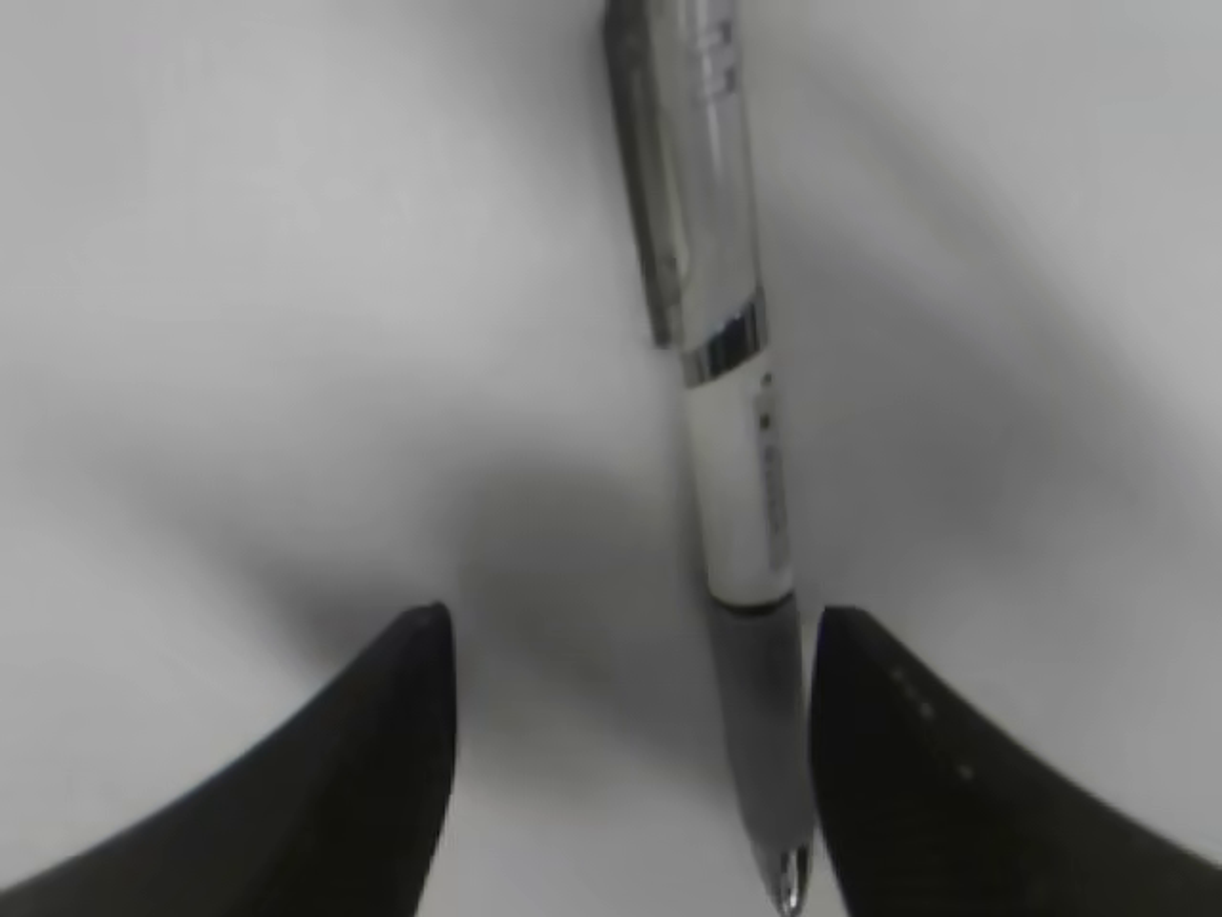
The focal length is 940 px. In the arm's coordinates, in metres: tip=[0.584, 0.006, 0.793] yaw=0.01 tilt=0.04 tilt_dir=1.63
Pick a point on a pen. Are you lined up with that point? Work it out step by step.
Pen: at (736, 497)
Where the gripper would land: (627, 621)
Error right in the picture ≈ 0.013 m
Error up in the picture ≈ 0.022 m
Picture right, in the arm's axes = (cos(yaw), sin(yaw)) = (cos(0.01), sin(0.01)) = (1.000, 0.010)
Picture up, in the arm's axes = (-sin(yaw), cos(yaw)) = (-0.010, 1.000)
Move = error right × picture right + error up × picture up = 0.013 × (1.000, 0.010) + 0.022 × (-0.010, 1.000) = (0.013, 0.022) m
New position = tip + move = (0.584, 0.006) + (0.013, 0.022) = (0.597, 0.028) m
Length of the move = √(0.013² + 0.022²) = 0.026 m
Lined up (within 0.02 m)? 0.026 ≥ 0.02, so no
